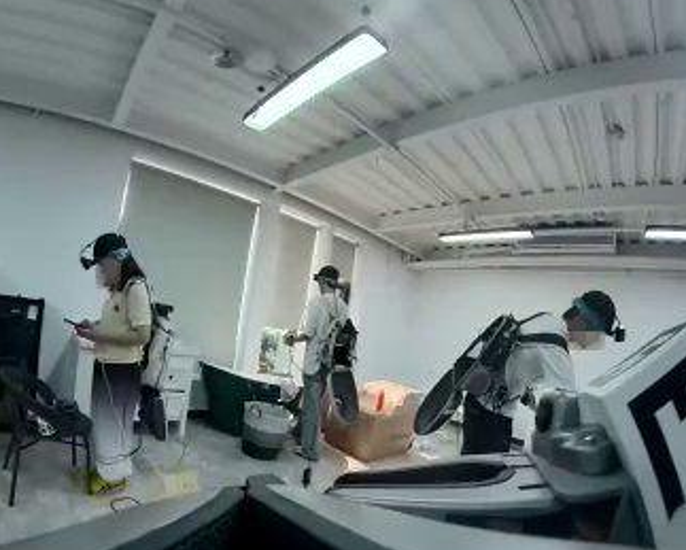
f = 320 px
The camera's distance to the point at (x=41, y=179) comes out to 1.88 m.
Taking the point at (x=379, y=75) as the reference, the point at (x=247, y=383) is farther away by 0.35 m.
As the crow flies, the point at (x=151, y=100) to the point at (x=277, y=400) is 2.87 m.
